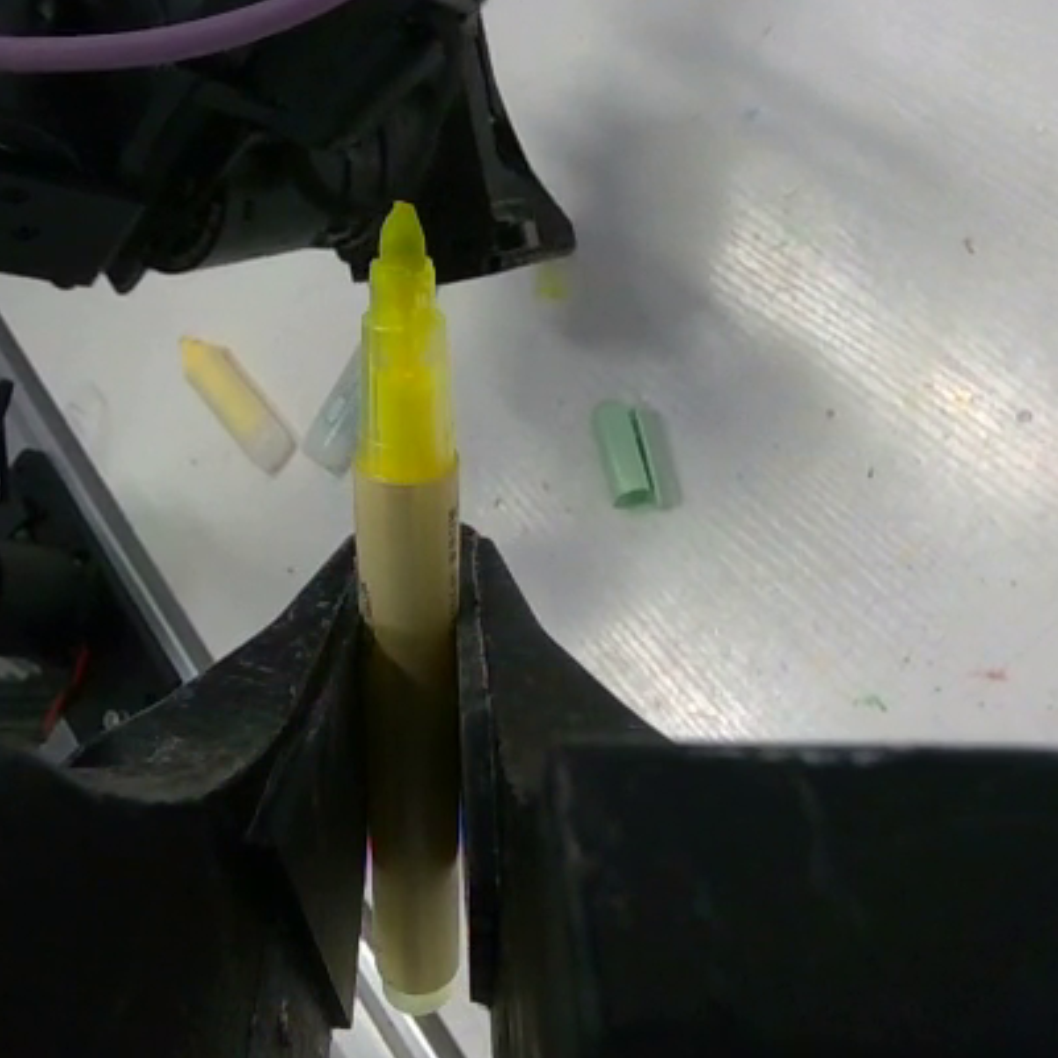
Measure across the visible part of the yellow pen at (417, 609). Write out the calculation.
Real span ≈ 1.0 cm
Endpoints: (362, 609), (457, 609)
Span in pixels = 457 - 362 = 95 px
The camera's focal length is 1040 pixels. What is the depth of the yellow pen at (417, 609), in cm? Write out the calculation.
Distance = focal length * real span / span in pixels = 1040 * 1.0 / 95 = 10.9 cm
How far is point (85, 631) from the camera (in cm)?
55.5
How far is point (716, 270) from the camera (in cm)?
41.6
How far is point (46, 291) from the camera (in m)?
0.660
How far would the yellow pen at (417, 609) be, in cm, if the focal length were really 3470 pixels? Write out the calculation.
Distance = focal length * real span / span in pixels = 3470 * 1.0 / 95 = 36.5 cm
